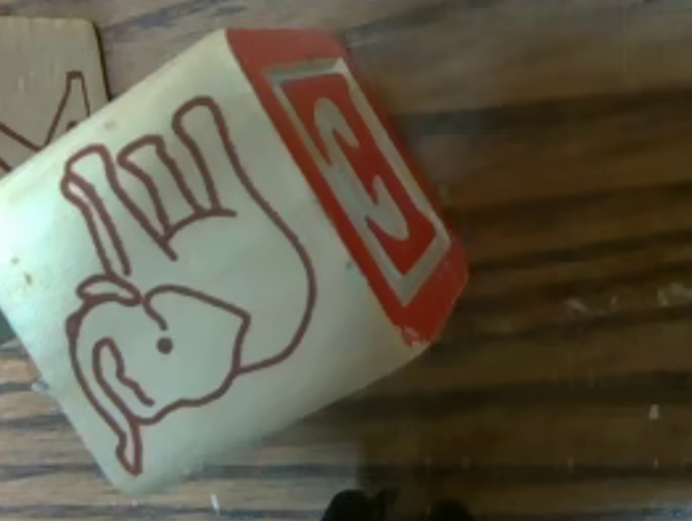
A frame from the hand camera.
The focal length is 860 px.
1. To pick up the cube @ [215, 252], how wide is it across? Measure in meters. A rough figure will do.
0.04 meters
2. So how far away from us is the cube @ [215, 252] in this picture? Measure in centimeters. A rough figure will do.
7 centimeters
